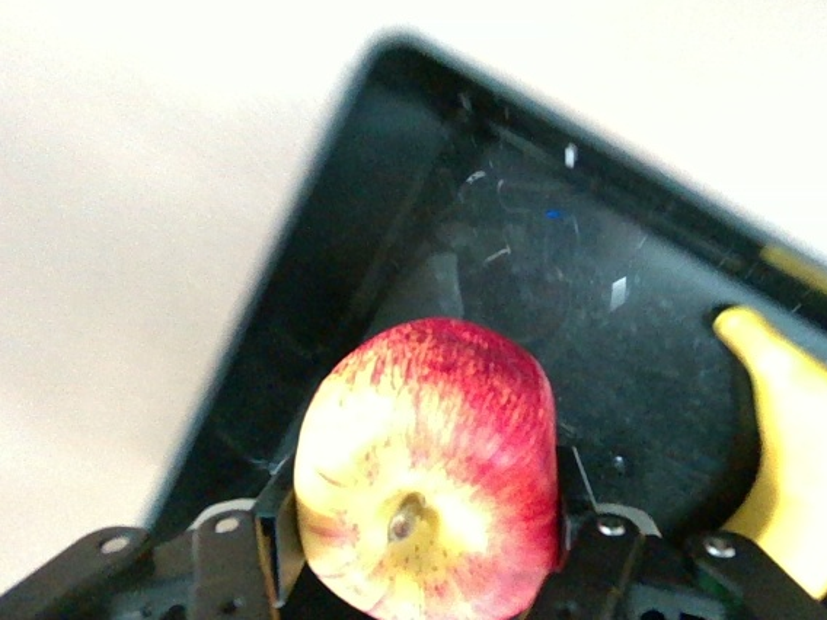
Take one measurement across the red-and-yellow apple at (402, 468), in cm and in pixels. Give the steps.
Actual size ≈ 6.0 cm
Edges: (294, 468), (556, 468)
Apparent size = 556 - 294 = 262 px
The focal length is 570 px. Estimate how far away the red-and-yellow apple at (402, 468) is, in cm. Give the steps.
Distance from the camera = focal length × actual size / apparent size = 570 × 6.0 / 262 = 13.1 cm
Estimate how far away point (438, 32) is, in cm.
25.3
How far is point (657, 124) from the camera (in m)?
0.24
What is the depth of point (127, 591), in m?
0.10
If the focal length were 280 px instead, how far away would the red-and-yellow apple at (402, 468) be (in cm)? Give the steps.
Distance from the camera = focal length × actual size / apparent size = 280 × 6.0 / 262 = 6.4 cm
